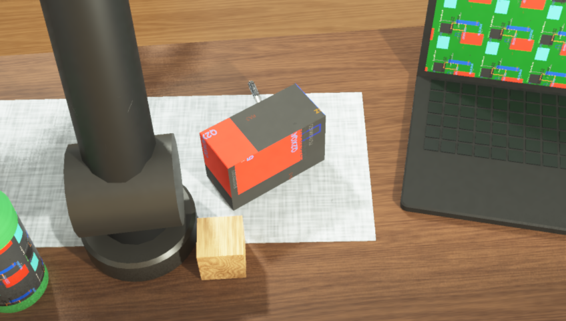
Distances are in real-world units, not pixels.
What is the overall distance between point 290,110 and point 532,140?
0.286 meters

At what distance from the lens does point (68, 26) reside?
612mm

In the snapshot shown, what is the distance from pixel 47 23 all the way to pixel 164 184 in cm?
17.9

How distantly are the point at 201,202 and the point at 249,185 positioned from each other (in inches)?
2.51

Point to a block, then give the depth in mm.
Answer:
[221,247], 757 mm

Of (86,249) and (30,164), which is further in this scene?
(30,164)

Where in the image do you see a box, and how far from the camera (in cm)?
[263,146], 79.3 cm

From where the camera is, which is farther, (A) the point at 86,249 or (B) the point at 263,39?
(B) the point at 263,39

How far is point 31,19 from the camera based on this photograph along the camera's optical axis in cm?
213.1

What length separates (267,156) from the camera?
80.5 centimetres

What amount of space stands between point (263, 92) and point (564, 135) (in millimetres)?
362

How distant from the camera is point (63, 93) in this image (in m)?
0.956

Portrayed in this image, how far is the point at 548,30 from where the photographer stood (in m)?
0.862

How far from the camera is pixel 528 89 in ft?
3.031

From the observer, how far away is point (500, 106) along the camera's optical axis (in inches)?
35.70

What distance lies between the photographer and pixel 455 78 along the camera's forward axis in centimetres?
93.5

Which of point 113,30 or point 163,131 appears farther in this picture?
point 163,131

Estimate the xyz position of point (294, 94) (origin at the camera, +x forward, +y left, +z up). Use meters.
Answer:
(0.836, -0.012, 0.072)

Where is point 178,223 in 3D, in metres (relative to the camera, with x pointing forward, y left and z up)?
(0.740, 0.102, -0.062)
